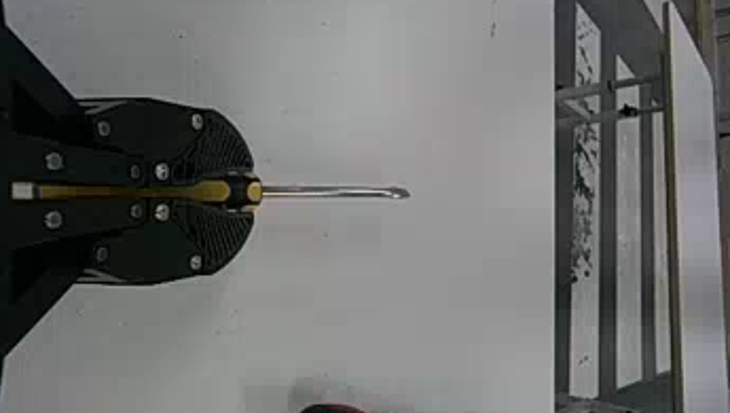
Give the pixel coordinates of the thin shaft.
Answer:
[333, 191]

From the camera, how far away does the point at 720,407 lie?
3.867 feet

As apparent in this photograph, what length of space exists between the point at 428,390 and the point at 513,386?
0.419ft

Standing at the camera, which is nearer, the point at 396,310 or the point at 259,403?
the point at 259,403

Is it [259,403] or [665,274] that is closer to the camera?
[259,403]

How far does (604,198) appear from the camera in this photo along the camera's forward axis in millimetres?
2755

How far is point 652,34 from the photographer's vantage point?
12.572 feet

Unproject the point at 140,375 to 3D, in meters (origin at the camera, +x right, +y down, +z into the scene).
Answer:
(-0.096, 0.073, 0.207)

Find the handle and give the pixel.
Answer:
(212, 191)

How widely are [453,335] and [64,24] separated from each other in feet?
1.031

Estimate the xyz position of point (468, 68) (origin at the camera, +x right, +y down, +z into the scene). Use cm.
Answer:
(9.2, -12.2, 39.8)

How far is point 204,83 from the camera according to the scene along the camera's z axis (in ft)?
0.759

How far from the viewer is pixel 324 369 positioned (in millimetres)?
276

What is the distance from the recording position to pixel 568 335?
2292mm

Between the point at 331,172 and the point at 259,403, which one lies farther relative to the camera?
the point at 331,172

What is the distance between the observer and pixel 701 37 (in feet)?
17.611

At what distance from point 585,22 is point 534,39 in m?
2.656

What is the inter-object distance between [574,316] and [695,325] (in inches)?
55.77

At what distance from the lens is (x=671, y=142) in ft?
3.253
